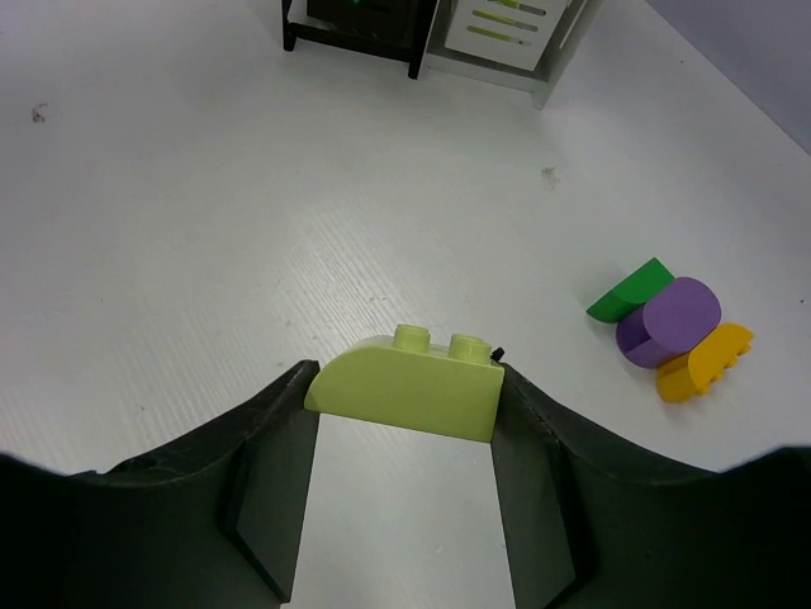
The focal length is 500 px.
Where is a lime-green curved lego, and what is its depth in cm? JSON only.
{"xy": [406, 387], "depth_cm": 12.5}
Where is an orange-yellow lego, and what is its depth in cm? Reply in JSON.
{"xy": [703, 362], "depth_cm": 29.5}
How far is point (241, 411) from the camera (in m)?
0.10
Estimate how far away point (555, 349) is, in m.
0.32
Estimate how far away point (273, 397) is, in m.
0.11
